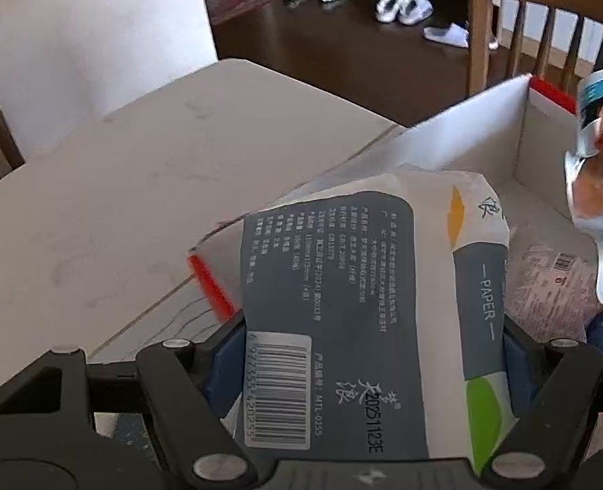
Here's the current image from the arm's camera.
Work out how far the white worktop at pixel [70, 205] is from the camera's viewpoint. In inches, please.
The white worktop at pixel [70, 205] sits about 18.8 in away.
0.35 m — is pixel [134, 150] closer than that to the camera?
No.
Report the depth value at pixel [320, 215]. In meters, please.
Maybe 0.132 m.
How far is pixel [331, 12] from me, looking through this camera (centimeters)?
That's 233.3 cm.
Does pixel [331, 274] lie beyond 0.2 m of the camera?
No.
